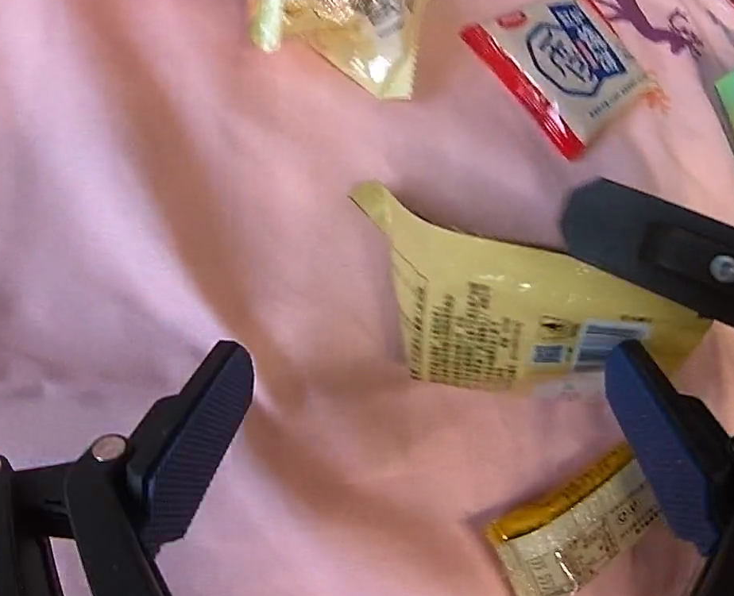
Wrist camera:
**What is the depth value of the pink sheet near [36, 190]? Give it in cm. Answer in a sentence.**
The distance from the camera to the pink sheet near [36, 190] is 12 cm.

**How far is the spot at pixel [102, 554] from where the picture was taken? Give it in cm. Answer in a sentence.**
Looking through the camera, the spot at pixel [102, 554] is about 6 cm away.

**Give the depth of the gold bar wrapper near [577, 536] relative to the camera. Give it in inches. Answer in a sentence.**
From where the picture was taken, the gold bar wrapper near [577, 536] is about 5 in away.

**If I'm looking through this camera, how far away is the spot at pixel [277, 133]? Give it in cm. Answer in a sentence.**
From the viewpoint of this photo, the spot at pixel [277, 133] is 15 cm away.

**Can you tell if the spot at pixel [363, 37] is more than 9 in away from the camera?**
no

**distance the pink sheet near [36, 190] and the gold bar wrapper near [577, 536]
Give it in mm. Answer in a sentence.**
The 3D distance between the pink sheet near [36, 190] and the gold bar wrapper near [577, 536] comes to 200 mm.

